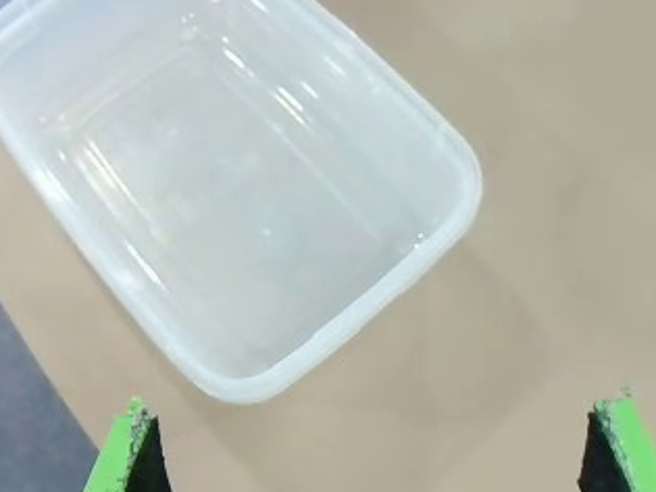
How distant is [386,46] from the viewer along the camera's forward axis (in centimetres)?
60.7

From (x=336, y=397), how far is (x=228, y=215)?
0.500ft

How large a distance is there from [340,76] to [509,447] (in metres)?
0.272

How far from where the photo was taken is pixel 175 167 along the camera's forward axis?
0.559 meters

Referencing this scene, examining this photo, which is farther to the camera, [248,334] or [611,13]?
[611,13]

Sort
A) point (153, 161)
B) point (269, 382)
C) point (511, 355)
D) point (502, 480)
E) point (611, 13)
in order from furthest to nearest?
point (611, 13) > point (153, 161) > point (511, 355) > point (502, 480) > point (269, 382)

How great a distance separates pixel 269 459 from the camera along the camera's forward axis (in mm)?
484

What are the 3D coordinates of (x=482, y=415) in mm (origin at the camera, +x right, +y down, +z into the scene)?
(102, 114, 491)

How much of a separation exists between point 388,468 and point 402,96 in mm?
238

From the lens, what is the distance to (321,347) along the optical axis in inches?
15.56

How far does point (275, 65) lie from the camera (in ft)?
1.834

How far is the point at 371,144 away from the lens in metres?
0.519

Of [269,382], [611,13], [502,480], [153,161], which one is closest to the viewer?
[269,382]

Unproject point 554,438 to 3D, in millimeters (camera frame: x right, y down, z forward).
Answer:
(152, 131, 484)

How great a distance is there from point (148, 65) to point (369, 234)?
229mm

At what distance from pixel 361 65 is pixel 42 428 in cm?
118.8

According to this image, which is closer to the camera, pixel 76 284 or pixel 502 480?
pixel 502 480

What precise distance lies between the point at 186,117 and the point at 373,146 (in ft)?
0.511

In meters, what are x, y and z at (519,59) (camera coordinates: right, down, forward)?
(0.158, -0.155, 0.601)

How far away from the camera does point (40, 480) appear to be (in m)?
1.348

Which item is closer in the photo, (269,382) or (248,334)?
(269,382)

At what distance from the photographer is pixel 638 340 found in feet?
1.666

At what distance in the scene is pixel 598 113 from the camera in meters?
0.580
